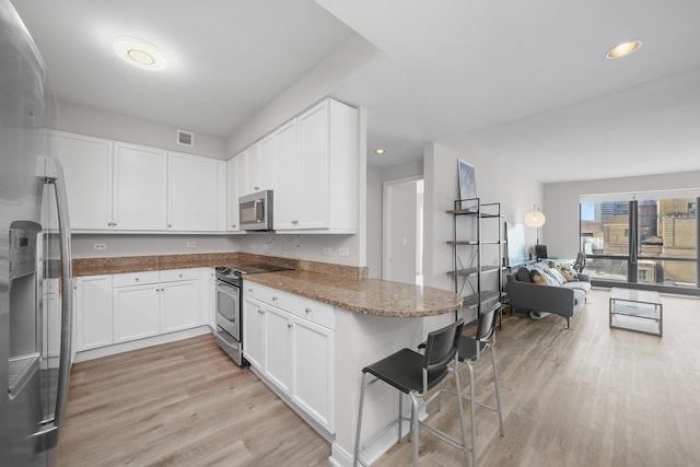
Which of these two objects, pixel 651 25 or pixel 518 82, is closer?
pixel 651 25

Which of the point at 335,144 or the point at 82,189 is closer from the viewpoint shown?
the point at 335,144

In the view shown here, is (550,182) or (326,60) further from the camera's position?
(550,182)

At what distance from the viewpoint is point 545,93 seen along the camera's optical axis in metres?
2.16

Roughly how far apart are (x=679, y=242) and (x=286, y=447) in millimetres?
8667

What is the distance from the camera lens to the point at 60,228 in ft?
2.94

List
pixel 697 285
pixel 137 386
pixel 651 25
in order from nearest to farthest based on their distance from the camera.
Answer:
pixel 651 25, pixel 137 386, pixel 697 285

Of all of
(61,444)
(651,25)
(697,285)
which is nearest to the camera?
(651,25)

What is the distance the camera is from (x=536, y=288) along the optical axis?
411 cm

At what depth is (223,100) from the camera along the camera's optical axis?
2.92 meters

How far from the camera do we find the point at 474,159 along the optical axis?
420cm

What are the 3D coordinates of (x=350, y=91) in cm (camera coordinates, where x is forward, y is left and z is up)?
(216, 0, 112)

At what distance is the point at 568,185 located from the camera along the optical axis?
6.99 m

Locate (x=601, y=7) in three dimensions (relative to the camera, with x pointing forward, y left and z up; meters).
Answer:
(1.38, -1.26, 1.14)

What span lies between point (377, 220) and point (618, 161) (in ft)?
14.8

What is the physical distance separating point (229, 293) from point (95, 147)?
2.27 metres

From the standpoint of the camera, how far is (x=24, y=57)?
0.68 meters

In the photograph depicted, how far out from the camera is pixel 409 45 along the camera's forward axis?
1.66 meters

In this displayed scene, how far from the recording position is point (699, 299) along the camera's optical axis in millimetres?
5562

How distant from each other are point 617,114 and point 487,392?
3.27 m

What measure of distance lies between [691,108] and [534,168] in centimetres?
285

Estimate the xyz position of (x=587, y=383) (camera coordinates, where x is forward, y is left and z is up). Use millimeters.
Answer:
(2523, -2195, -1382)

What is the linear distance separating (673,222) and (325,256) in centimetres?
793
